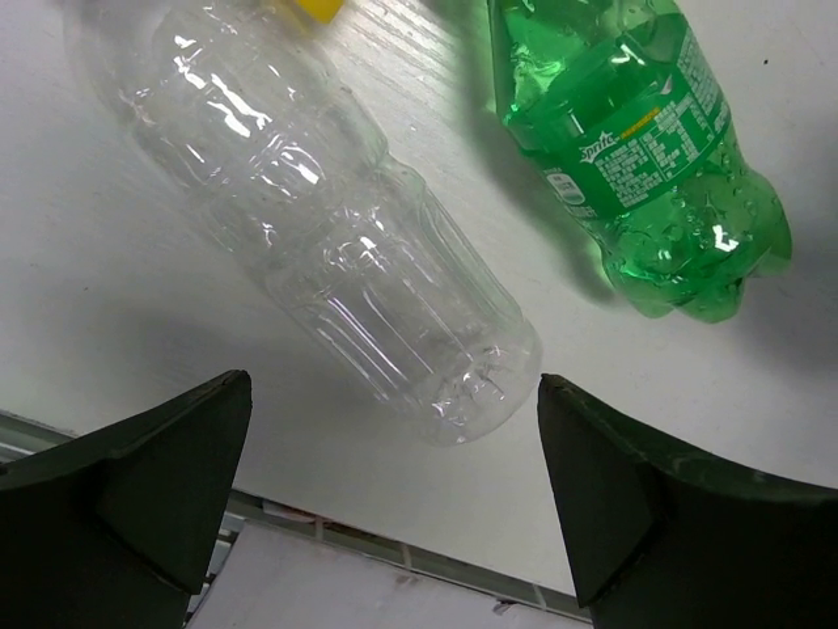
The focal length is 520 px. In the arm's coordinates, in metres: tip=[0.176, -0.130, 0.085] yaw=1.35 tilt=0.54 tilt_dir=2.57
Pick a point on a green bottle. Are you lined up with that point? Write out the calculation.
Green bottle: pixel (612, 101)
Spot straight below the gripper: (361, 295)
Error right in the picture ≈ 0.068 m
Error up in the picture ≈ 0.075 m
Picture right, in the arm's axes = (cos(yaw), sin(yaw)) = (cos(1.35), sin(1.35)) = (0.219, 0.976)
Picture up, in the arm's axes = (-sin(yaw), cos(yaw)) = (-0.976, 0.219)
Move = error right × picture right + error up × picture up = 0.068 × (0.219, 0.976) + 0.075 × (-0.976, 0.219) = (-0.058, 0.083) m
New position = tip + move = (0.176, -0.130) + (-0.058, 0.083) = (0.118, -0.047) m
Distance to move = √((-0.058)² + 0.083²) = 0.101 m
Lined up (within 0.02 m)? 0.101 ≥ 0.02, so no
